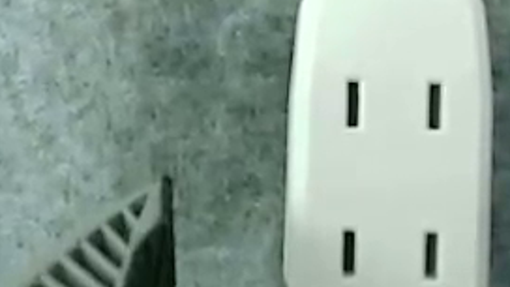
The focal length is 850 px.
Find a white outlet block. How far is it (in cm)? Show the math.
Pixel: (389, 154)
Opposite edges: (287, 125), (491, 131)
Span in the image = √((491 - 287)² + (131 - 125)²) = 204 px
Physical span ≈ 2.8 cm
Distance = focal length · physical span / span in the image = 850 · 2.8 / 204 = 11.7 cm
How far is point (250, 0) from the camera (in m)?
0.145
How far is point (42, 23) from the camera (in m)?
0.146
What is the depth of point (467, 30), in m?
0.118
